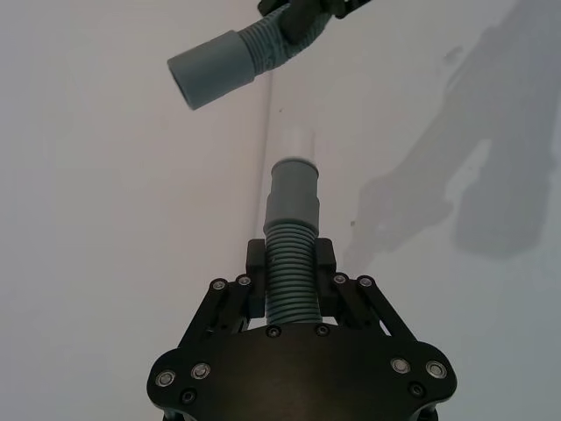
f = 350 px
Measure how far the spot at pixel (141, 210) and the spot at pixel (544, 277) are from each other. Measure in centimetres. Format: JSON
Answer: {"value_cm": 39.1}
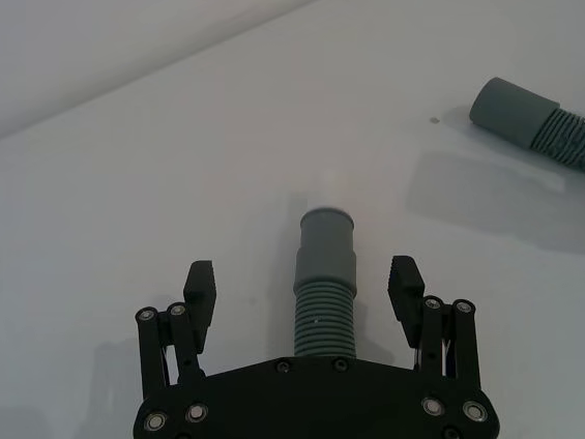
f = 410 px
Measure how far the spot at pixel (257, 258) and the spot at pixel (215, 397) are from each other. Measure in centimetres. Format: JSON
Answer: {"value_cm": 10.3}
